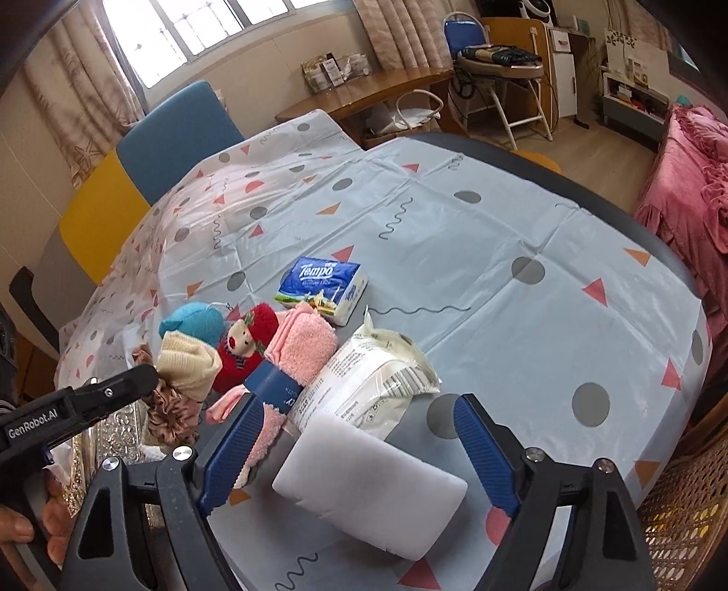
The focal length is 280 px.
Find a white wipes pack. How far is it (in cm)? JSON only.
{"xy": [369, 382], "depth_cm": 16.5}
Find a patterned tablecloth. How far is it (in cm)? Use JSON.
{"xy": [501, 255], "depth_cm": 22.0}
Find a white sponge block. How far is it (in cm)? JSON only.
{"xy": [369, 487], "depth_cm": 12.9}
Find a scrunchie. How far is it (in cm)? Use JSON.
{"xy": [171, 409], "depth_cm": 15.2}
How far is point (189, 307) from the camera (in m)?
0.247
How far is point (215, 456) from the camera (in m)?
0.072
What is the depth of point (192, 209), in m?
0.417
